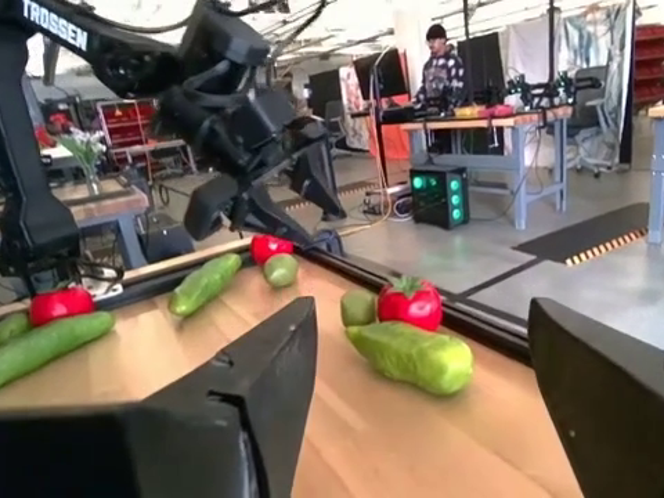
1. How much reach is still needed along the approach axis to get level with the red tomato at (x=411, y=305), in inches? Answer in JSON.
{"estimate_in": 11.7}
